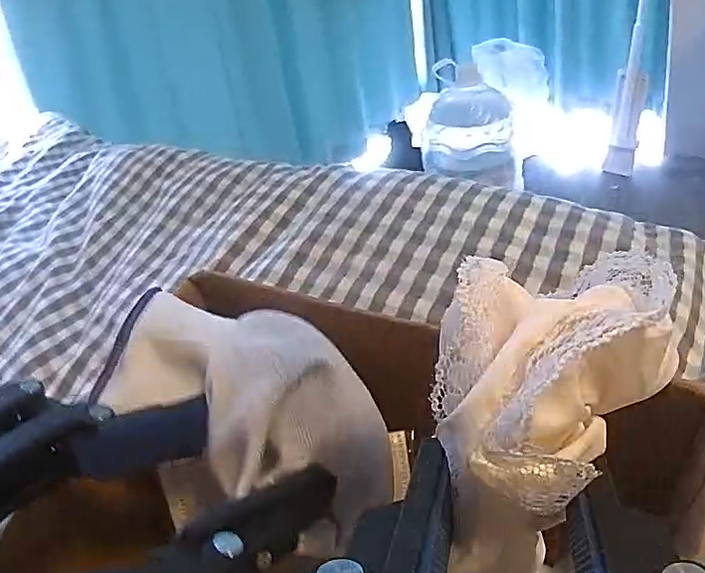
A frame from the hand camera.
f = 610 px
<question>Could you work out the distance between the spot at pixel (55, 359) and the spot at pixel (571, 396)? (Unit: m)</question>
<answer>0.417 m</answer>
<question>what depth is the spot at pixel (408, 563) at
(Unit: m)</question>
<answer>0.082 m</answer>
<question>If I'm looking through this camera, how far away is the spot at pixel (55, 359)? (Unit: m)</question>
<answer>0.421 m</answer>
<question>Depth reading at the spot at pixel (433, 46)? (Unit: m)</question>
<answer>2.142 m</answer>
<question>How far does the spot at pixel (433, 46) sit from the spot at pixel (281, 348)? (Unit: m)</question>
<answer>2.181 m</answer>
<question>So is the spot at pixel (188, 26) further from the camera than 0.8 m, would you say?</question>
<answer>yes</answer>
